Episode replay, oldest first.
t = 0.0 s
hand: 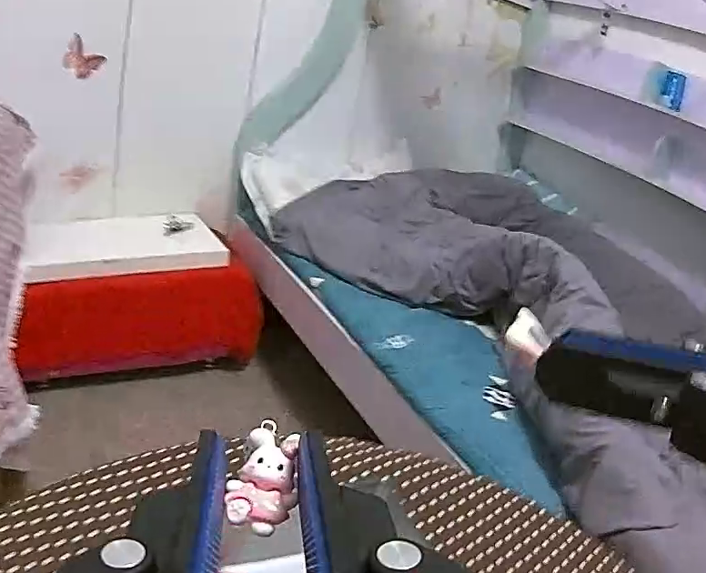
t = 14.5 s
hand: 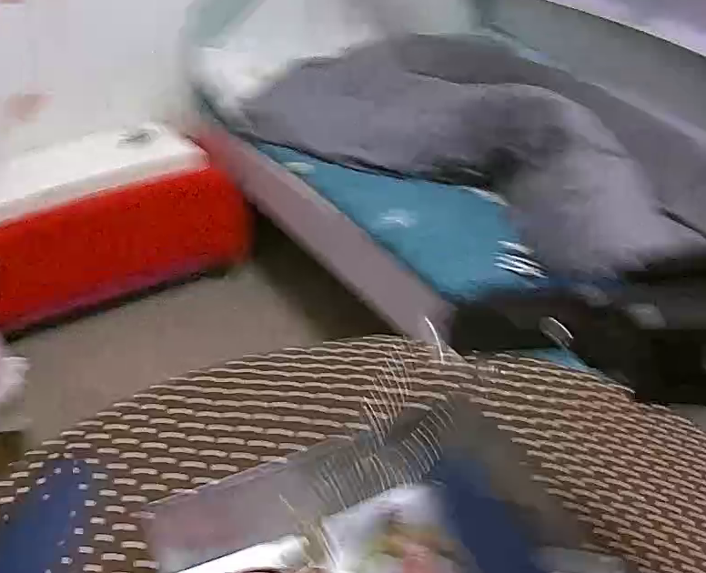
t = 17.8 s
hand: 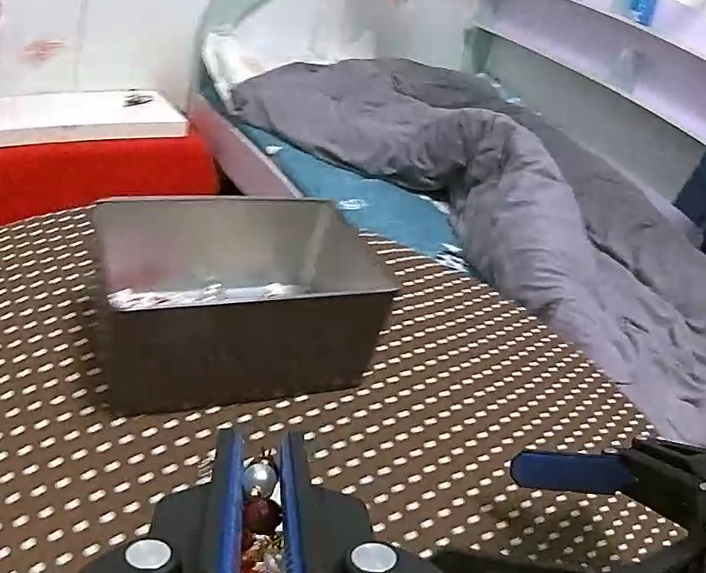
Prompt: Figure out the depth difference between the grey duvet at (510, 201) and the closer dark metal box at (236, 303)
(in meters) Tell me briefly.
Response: Looks like 0.78 metres.

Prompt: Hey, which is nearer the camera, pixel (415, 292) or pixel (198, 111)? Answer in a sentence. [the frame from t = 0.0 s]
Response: Pixel (415, 292) is in front.

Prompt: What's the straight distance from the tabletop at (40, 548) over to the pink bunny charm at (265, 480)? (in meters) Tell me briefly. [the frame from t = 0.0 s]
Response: Around 0.27 metres, point to point.

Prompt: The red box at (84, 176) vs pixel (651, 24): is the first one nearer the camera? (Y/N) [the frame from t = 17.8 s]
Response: Y.

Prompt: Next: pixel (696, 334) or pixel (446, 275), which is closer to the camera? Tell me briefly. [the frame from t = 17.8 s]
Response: Pixel (446, 275).

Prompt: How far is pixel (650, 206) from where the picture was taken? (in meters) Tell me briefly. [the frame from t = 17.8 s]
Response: Depth: 1.27 metres.

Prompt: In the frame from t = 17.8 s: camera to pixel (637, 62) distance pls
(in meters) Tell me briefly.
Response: Close to 1.59 metres.

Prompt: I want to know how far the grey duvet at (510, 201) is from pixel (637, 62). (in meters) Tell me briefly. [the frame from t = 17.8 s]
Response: Just about 1.07 metres.

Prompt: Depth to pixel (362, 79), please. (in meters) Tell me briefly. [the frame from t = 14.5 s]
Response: Maybe 1.39 metres.

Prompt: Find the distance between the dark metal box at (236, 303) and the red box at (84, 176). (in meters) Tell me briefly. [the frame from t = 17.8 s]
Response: Around 1.28 metres.

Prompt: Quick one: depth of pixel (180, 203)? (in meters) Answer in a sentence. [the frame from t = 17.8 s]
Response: I'd say 0.29 metres.

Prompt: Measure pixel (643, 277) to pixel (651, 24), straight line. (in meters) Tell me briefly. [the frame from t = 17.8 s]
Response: Close to 1.03 metres.

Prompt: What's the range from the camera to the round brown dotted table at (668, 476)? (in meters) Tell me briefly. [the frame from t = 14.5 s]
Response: Looks like 0.29 metres.

